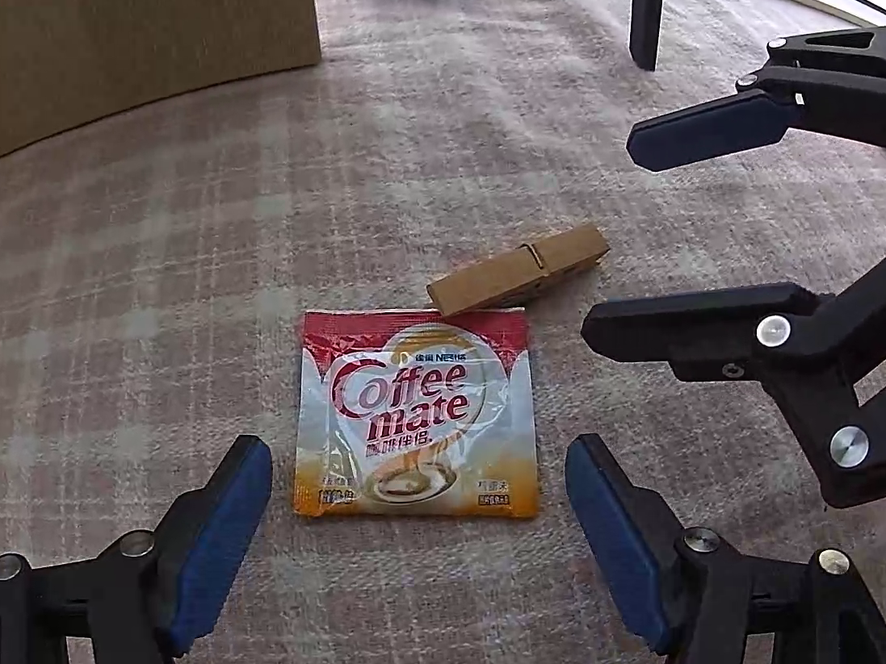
what is distance between the Coffee mate sachet seen at (417, 415) and the wooden clothespin seen at (518, 270)
Give it in mm.
Approx. 50 mm.
Width of the wooden clothespin please. Give it in mm.
Approx. 15 mm.
Looking at the picture, what's the actual width of the Coffee mate sachet, in mm?
Approx. 62 mm.
Give the depth of the plaid tablecloth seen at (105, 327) relative to the camera. Give it in mm.
Approx. 144 mm.
